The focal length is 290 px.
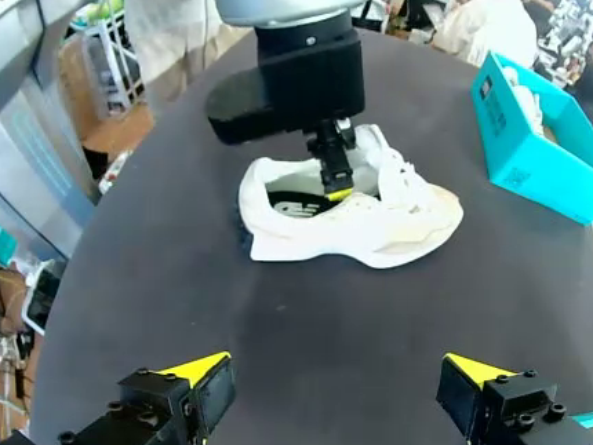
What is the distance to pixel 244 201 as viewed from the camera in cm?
30.0

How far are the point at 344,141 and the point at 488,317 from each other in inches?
12.22

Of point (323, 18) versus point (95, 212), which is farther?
point (95, 212)

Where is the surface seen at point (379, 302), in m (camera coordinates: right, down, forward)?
(0.100, 0.096, 0.331)

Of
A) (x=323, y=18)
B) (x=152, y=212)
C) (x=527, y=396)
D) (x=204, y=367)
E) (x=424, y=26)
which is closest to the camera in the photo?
(x=527, y=396)

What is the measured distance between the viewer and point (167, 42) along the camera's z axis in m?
0.802

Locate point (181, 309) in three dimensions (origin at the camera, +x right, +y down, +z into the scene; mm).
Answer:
(-143, 101, 324)

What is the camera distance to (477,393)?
0.211 ft

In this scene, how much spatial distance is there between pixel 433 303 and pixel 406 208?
0.432 feet

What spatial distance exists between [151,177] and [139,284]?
0.183 meters

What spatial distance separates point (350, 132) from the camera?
0.679 ft

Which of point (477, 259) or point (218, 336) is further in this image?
point (477, 259)

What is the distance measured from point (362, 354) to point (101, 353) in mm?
335

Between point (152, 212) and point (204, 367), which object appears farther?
point (152, 212)

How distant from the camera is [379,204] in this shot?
28.5cm

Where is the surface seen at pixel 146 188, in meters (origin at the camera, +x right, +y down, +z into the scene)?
(-0.242, -0.060, 0.423)

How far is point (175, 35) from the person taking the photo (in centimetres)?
80.6

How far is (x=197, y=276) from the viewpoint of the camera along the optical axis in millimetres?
347

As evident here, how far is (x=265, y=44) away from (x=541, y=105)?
0.818 metres

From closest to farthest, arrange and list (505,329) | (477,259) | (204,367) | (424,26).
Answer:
(204,367) < (505,329) < (477,259) < (424,26)

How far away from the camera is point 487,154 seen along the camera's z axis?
1.556 feet

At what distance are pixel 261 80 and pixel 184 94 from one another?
0.456 meters

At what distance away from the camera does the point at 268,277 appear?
34.7cm
